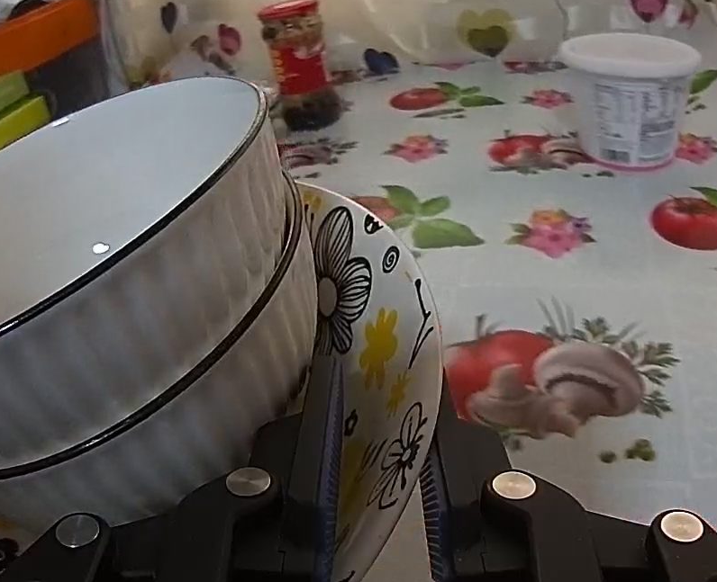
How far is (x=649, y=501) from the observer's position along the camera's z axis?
0.647ft

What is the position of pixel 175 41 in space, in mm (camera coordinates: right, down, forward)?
(-264, -348, 699)

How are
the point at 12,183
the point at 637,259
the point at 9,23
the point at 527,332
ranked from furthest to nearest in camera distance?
the point at 9,23, the point at 637,259, the point at 527,332, the point at 12,183

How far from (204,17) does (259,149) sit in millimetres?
717

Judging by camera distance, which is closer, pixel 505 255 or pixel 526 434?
pixel 526 434

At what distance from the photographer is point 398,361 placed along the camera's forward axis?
110 millimetres

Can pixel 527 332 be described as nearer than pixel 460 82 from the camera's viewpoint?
Yes

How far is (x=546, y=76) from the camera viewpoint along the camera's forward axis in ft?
1.926

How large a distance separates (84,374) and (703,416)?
9.93 inches

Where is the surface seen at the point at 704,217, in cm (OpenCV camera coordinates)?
(24.1, -4.6, 33.0)

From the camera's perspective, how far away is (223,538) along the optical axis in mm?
68

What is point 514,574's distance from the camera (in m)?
0.067

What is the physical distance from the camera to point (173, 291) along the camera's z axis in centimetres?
8.3

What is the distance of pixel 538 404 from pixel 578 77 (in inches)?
10.40

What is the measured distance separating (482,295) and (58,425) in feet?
0.886

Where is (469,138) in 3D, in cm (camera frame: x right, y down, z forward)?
(10.3, -13.9, 49.0)

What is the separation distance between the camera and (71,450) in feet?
0.274

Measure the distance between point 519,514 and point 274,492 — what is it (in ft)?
0.116

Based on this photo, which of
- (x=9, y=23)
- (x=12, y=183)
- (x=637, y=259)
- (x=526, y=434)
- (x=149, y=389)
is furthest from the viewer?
(x=9, y=23)

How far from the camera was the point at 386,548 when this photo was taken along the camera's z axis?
21.2 centimetres

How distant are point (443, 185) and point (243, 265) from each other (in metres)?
0.354

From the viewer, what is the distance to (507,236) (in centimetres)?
36.0

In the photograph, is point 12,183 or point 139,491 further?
point 12,183
